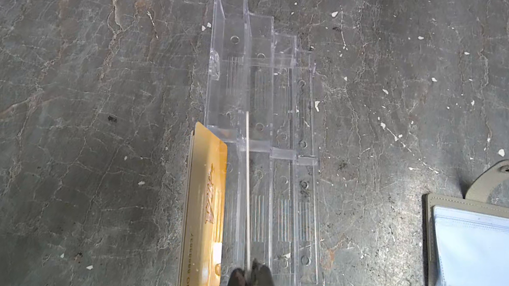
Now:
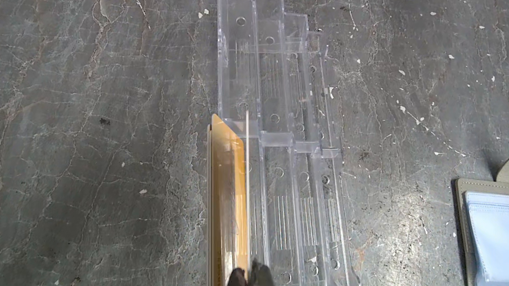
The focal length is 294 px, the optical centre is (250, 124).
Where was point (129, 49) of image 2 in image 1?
[137, 55]
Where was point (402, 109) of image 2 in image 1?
[382, 125]
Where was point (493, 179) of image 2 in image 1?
[463, 196]
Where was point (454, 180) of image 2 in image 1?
[425, 194]
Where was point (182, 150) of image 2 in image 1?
[178, 149]
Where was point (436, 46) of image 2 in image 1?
[420, 69]
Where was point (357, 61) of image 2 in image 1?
[344, 78]
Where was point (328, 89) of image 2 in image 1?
[314, 103]
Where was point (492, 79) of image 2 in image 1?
[472, 103]
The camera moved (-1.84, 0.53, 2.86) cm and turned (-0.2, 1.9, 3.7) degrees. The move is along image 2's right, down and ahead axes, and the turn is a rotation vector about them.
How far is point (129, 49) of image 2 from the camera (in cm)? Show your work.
Same point in image 1: (137, 55)
Lens distortion: small
With the camera's turn undone = (137, 55) rotated by (0.2, -1.9, -3.7) degrees = (121, 61)
Disparity in y = 61 − 49 = 12 px
Pixels from centre = 61 − 124 = -63 px
Depth = (focal length × move down − pixels from centre × move ahead) ÷ disparity = (294 × 0.53 − (-63) × 2.86) ÷ 12 = (155.82 − (-180.18)) ÷ 12 = 336 ÷ 12 = 28.0 cm
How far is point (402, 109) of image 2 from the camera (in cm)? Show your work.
Same point in image 1: (382, 125)
Lens distortion: small
With the camera's turn undone = (382, 125) rotated by (0.2, -1.9, -3.7) degrees = (370, 116)
Disparity in x = 370 − 402 = -32 px
Pixels from centre = 370 − 250 = 120 px
Depth = (focal length × move right − pixels from centre × move ahead) ÷ disparity = (294 × (-1.84) − 120 × 2.86) ÷ (-32) = (-540.96 − 343.2) ÷ (-32) = -884.16 ÷ (-32) = 27.6 cm
